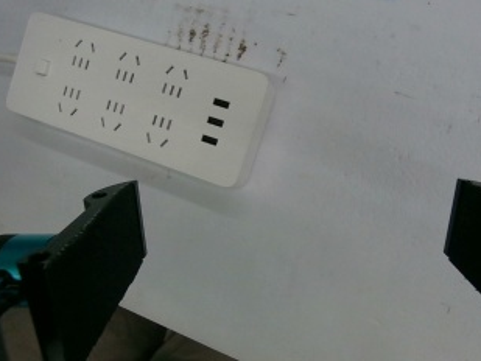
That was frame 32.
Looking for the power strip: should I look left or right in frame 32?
Left.

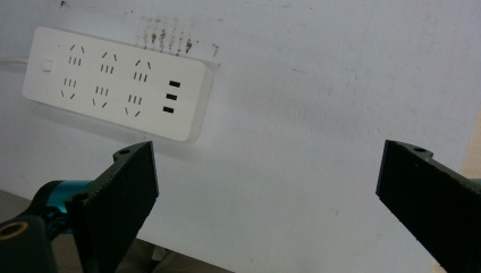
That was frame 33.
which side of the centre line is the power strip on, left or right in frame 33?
Left.

